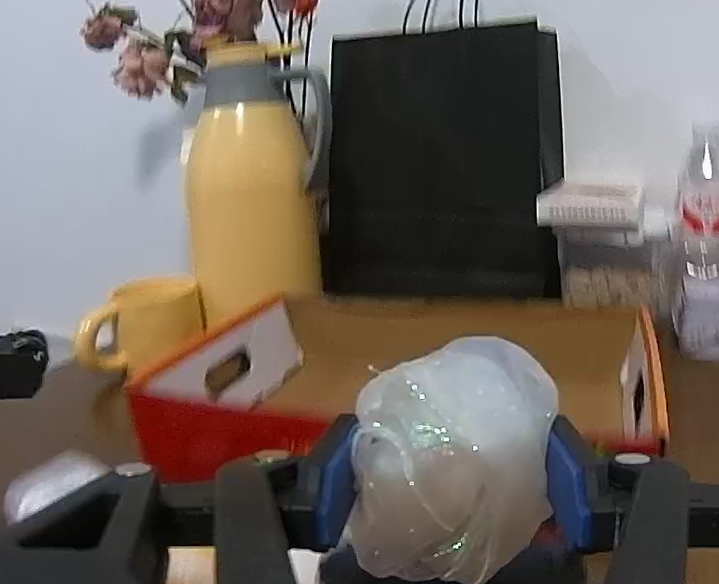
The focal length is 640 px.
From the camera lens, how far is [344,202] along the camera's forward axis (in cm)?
72.2

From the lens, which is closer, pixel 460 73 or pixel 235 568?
pixel 235 568

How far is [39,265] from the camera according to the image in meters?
1.234

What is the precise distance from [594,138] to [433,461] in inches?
25.00

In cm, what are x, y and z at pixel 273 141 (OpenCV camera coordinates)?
(-8.7, -14.6, 61.2)

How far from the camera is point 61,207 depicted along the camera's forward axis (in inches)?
45.35

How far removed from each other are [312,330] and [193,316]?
0.127m

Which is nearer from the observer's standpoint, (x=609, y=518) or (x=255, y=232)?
(x=609, y=518)

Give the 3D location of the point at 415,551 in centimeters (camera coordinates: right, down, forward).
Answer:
(1.1, 5.4, 12.6)

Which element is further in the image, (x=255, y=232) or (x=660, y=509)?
(x=255, y=232)

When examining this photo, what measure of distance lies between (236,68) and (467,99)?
23.5cm

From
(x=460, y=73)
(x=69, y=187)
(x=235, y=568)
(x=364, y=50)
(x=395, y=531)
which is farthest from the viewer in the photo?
(x=69, y=187)

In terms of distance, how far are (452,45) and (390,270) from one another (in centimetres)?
25.4

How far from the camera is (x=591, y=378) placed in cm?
50.9

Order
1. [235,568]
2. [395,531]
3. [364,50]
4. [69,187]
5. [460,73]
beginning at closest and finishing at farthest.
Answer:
[235,568]
[395,531]
[460,73]
[364,50]
[69,187]

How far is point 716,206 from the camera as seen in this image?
58.0cm

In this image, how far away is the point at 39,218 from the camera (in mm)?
1198

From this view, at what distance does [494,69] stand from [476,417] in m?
0.539

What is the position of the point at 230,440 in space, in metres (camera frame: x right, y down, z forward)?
(-0.079, 0.088, 0.371)

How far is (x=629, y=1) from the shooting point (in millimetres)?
611

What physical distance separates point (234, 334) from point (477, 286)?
0.272 metres

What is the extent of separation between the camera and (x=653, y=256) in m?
0.555

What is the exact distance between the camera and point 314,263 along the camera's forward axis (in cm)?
66.2
